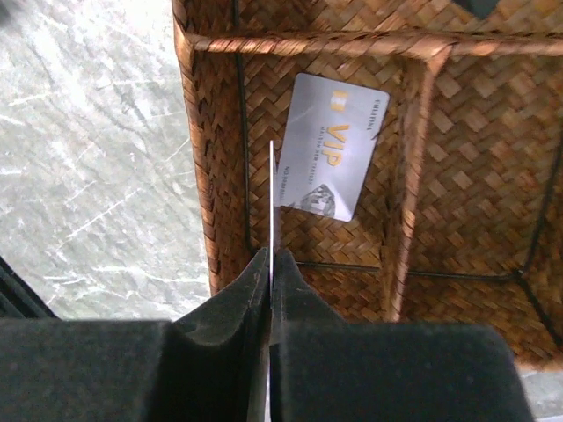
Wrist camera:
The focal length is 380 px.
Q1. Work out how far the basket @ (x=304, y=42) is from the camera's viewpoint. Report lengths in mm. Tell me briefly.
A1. 137mm from the camera.

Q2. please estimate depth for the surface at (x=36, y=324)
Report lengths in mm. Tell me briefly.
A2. 34mm from the camera.

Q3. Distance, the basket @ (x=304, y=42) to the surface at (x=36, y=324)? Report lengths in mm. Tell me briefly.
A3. About 129mm, straight-line.

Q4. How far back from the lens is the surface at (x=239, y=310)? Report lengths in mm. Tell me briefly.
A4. Roughly 84mm from the viewpoint.

